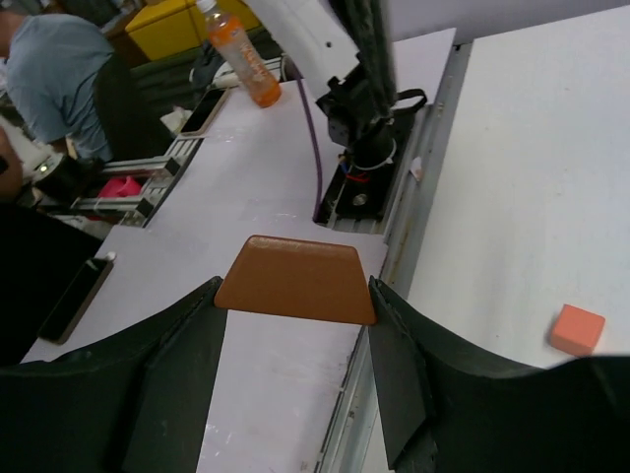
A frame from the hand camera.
Question: Which is the more distant of the spot at (453,138) and the spot at (157,33)?
A) the spot at (453,138) B) the spot at (157,33)
Answer: B

Question: Give me the range from the camera to the spot at (525,375).
A) 42 millimetres B) 22 millimetres C) 12 millimetres D) 79 millimetres
Answer: A

Question: Compute the norm of the vector from the spot at (453,138) to the spot at (418,255).
A) 187 millimetres B) 106 millimetres
Answer: A

Question: From where this photo was taken, how far away is the spot at (418,255)?
A) 213 millimetres B) 103 millimetres C) 443 millimetres
Answer: C

